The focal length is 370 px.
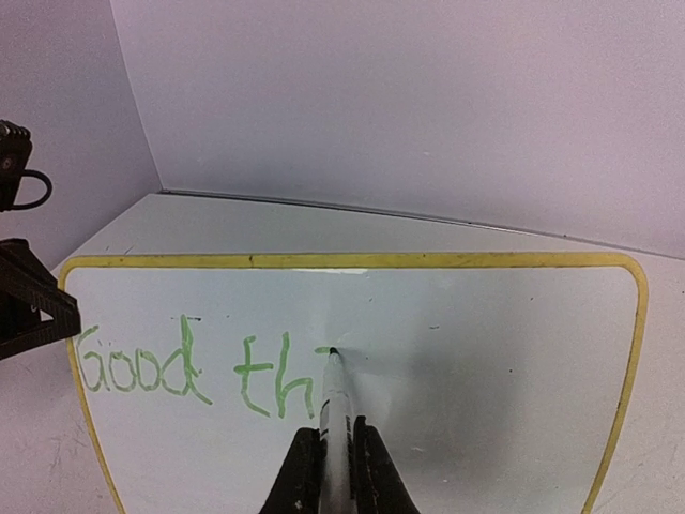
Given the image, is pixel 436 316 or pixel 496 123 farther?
pixel 496 123

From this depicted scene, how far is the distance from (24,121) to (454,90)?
0.729 metres

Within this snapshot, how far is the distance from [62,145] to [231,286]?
0.684 m

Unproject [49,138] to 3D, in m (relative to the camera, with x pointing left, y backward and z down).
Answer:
(0.543, -0.540, -0.225)

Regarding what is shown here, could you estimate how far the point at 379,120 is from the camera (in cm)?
52.3

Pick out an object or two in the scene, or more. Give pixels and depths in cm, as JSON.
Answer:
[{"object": "lettering", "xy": [193, 369], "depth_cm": 16.0}, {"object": "marker", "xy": [335, 405], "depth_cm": 10.6}, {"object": "board", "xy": [492, 353], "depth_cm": 13.5}]

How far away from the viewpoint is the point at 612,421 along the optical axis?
0.418ft

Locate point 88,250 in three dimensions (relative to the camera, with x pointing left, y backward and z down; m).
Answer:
(0.475, -0.610, -0.012)

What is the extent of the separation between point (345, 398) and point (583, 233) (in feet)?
1.760

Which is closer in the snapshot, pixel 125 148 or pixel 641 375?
pixel 641 375

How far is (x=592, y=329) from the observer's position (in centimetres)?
12.6

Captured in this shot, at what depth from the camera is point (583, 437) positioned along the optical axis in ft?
0.429

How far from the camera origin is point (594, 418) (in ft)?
0.424

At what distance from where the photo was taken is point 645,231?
0.421m

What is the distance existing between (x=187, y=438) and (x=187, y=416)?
0.015m

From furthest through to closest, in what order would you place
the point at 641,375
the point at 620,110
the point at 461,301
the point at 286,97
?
the point at 286,97
the point at 620,110
the point at 641,375
the point at 461,301

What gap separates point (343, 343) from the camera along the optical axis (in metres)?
0.146

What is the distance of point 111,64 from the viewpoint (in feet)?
2.050
